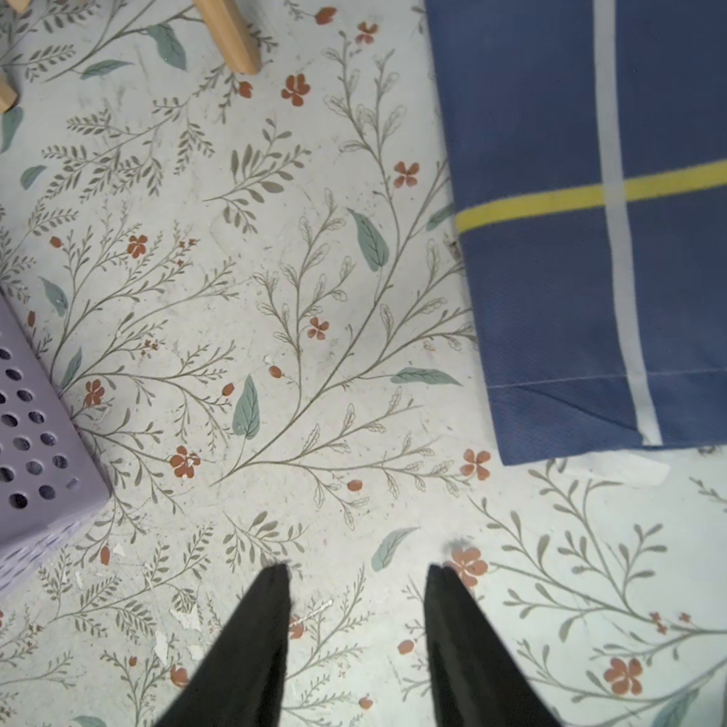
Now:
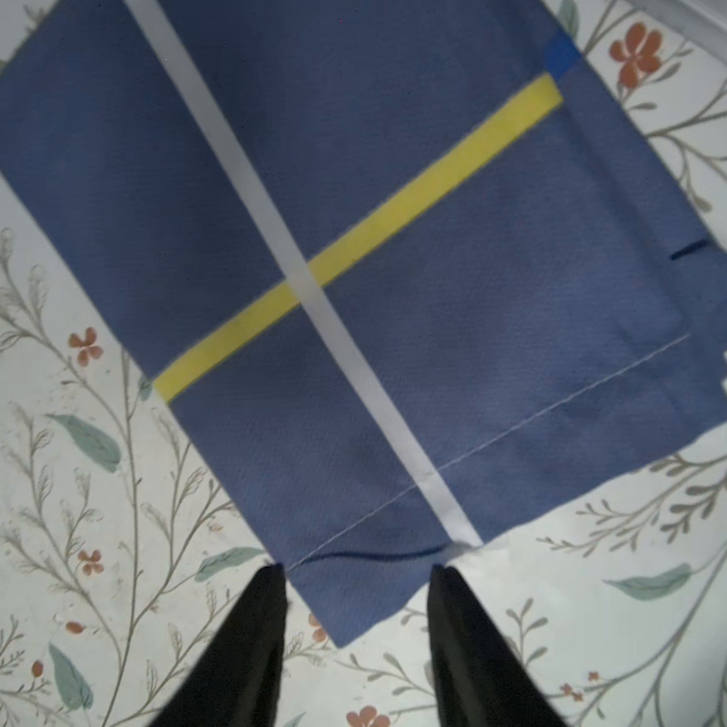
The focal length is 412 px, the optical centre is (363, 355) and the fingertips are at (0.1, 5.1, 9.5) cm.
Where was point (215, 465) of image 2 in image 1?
[478, 289]
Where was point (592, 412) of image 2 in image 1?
out of view
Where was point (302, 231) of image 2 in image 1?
[629, 157]
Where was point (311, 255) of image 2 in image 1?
[629, 176]
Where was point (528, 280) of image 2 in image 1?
out of view
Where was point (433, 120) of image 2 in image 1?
out of view
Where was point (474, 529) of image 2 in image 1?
[659, 430]
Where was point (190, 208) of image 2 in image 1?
[558, 107]
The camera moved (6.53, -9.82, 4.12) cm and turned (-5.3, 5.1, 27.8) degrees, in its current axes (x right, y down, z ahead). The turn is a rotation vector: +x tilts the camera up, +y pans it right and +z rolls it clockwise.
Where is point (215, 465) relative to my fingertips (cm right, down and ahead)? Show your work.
Same point in image 1: (478, 289)
Lens distortion: small
Without the rotation = (478, 289) rotated by (5.3, -5.1, -27.8) degrees = (390, 214)
Disparity in y = 214 - 465 = -251 px
Pixels from centre = 214 - 355 = -141 px
Depth = (focal length * move down - pixels from centre * move ahead) / disparity = (412 * (-9.82) - (-141) * 4.12) / (-251) = (-4045.84 - (-580.92)) / (-251) = -3464.92 / (-251) = 13.8 cm
Right of the camera ~ -5.0 cm
Down from the camera ~ 3.4 cm
Offset = (right, down, depth) - fingertips = (-5.0, 3.4, 13.8) - (0.1, 5.1, 9.5) = (-5.1, -1.7, 4.3) cm
Between the fingers? no
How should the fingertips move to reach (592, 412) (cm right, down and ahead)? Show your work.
Same point in image 1: out of view, so can't triangulate
Depth by eye ~ 12.8 cm
Right of the camera = (x - centre x) * depth / focal length = (592 - 363) * 12.8 / 412 = 7.1 cm
Down from the camera = (y - centre y) * depth / focal length = (412 - 355) * 12.8 / 412 = 1.8 cm
Offset = (right, down, depth) - fingertips = (7.1, 1.8, 12.8) - (0.1, 5.1, 9.5) = (7.0, -3.3, 3.3) cm
Between the fingers? no
